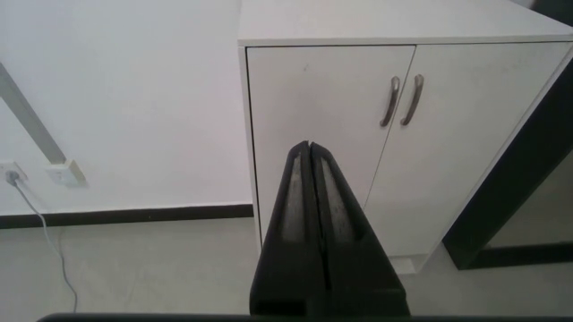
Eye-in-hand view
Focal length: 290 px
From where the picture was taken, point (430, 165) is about 0.600 metres away.
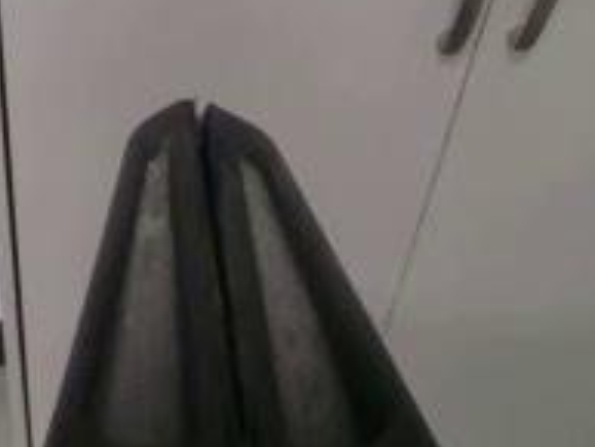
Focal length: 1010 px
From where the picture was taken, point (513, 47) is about 0.544 metres away.
